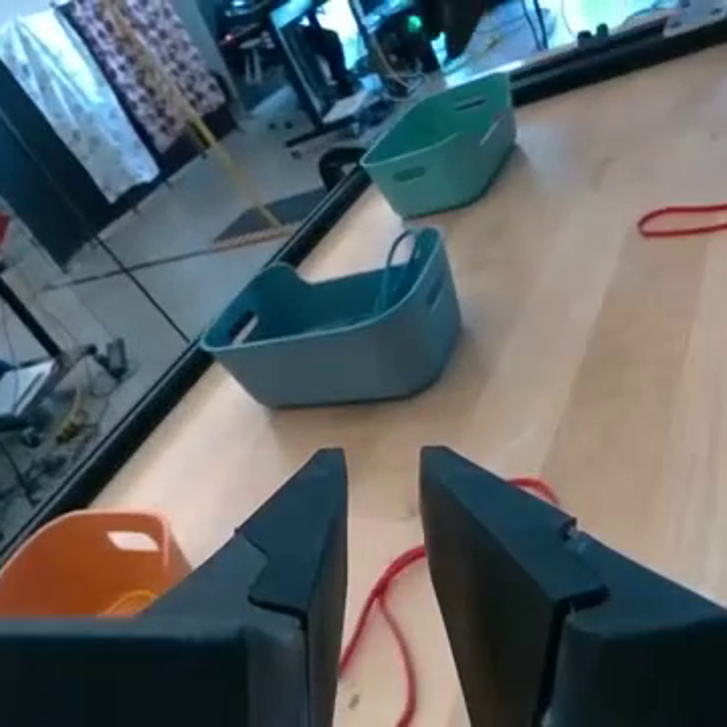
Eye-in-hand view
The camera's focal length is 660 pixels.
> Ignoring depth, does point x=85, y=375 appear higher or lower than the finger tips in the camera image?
higher
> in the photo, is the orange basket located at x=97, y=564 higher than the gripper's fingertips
no
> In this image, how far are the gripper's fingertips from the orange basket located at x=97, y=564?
26.0 cm
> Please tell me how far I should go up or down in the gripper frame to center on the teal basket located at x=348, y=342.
down: 4.9 cm
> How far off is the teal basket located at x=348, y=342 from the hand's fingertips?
24.1 cm
